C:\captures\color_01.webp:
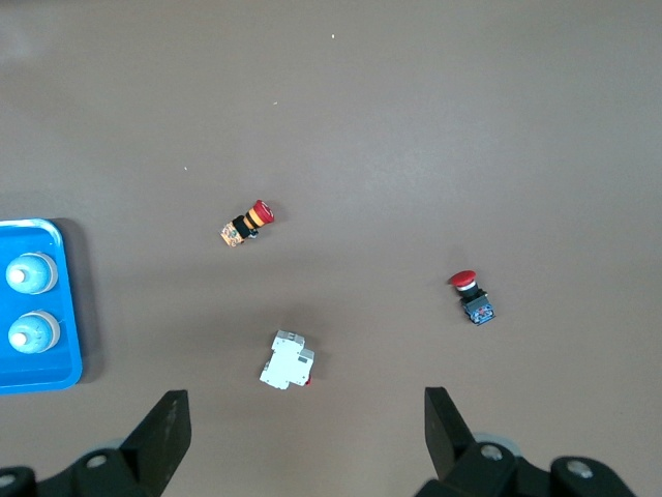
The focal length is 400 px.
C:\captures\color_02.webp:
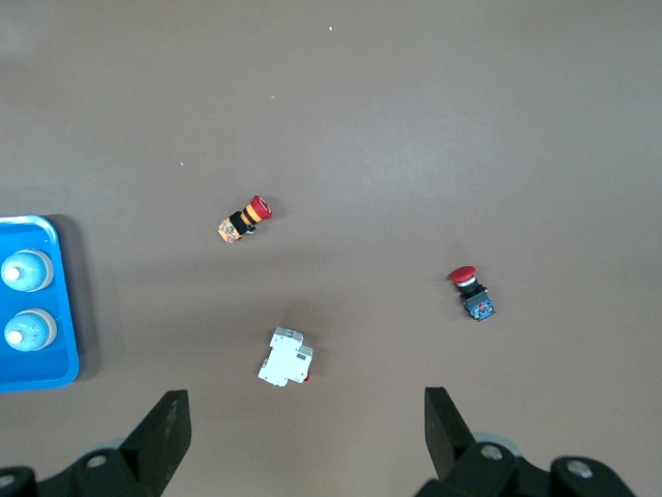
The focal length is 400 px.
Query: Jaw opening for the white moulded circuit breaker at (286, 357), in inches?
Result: Approximately 2.5 inches.
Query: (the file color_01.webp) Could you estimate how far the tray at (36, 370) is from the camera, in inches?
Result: About 24.9 inches from the camera.
